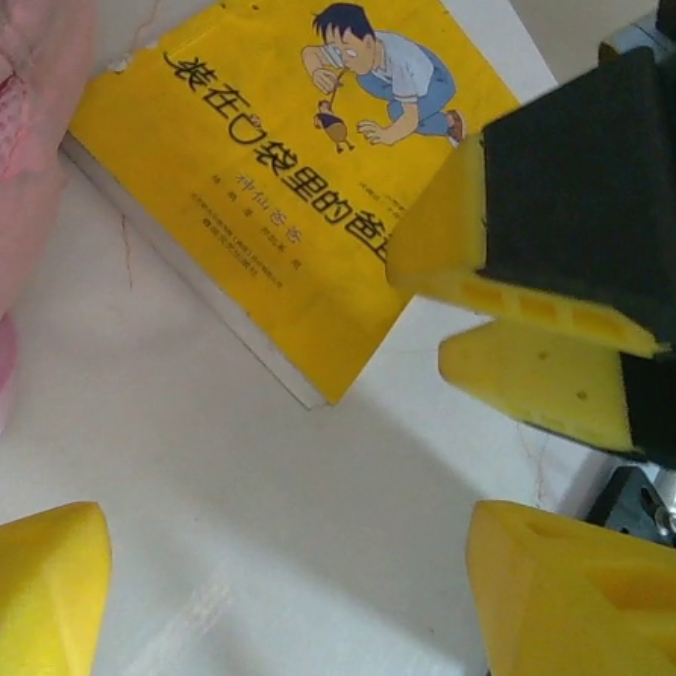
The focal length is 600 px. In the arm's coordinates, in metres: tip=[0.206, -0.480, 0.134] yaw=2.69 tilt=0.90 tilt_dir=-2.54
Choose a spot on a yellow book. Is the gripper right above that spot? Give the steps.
Yellow book: at (278, 206)
Spot straight below the gripper: (98, 516)
Gap right in the picture ≈ 0.055 m
Gap up in the picture ≈ 0.112 m
Picture right, in the arm's axes = (cos(yaw), sin(yaw)) = (cos(2.69), sin(2.69)) = (-0.900, 0.436)
Picture up, in the arm's axes = (-sin(yaw), cos(yaw)) = (-0.436, -0.900)
Move = gap right × picture right + gap up × picture up = 0.055 × (-0.900, 0.436) + 0.112 × (-0.436, -0.900) = (-0.098, -0.077) m
Goal = tip + move = (0.206, -0.480) + (-0.098, -0.077) = (0.108, -0.557) m
Length of the move = √((-0.098)² + (-0.077)²) = 0.125 m
Lined up (within 0.02 m)? 0.125 ≥ 0.02, so no
